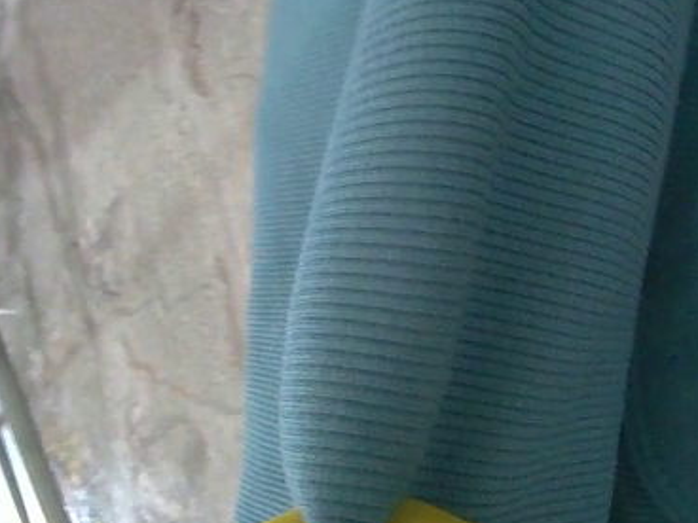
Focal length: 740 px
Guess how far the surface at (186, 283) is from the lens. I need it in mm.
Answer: It's about 259 millimetres away.
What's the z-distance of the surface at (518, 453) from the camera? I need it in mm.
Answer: Looks like 103 millimetres.
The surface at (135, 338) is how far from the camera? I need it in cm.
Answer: Depth: 27.6 centimetres.
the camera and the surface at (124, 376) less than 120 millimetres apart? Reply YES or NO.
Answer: NO
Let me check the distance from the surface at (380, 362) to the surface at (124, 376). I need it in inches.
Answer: Roughly 8.6 inches in a straight line.
